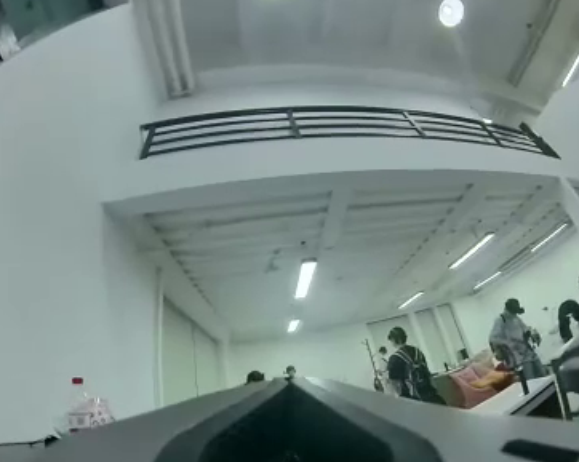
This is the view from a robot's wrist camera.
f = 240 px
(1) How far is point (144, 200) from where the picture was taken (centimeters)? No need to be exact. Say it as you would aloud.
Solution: one hundred sixty-four centimetres
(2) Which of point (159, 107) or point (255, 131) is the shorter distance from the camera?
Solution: point (255, 131)
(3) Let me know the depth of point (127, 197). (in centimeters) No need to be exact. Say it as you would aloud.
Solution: one hundred fifty-eight centimetres
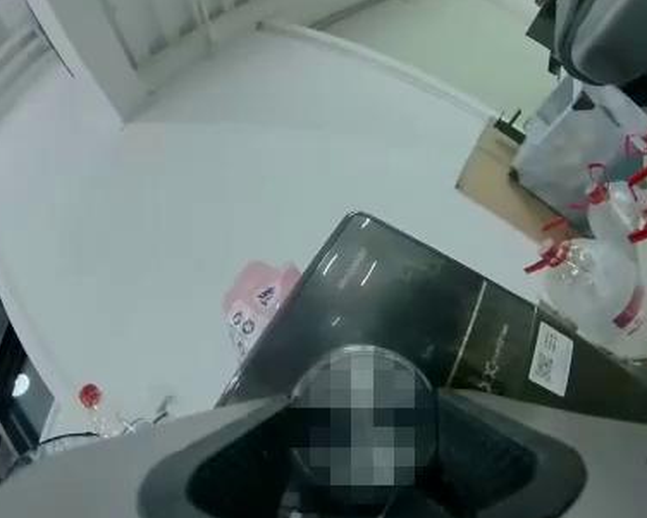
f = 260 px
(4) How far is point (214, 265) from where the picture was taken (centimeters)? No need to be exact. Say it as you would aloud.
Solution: ninety-four centimetres
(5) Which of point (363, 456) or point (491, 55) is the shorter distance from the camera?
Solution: point (363, 456)
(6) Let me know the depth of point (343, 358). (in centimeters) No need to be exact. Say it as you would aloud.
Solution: ten centimetres
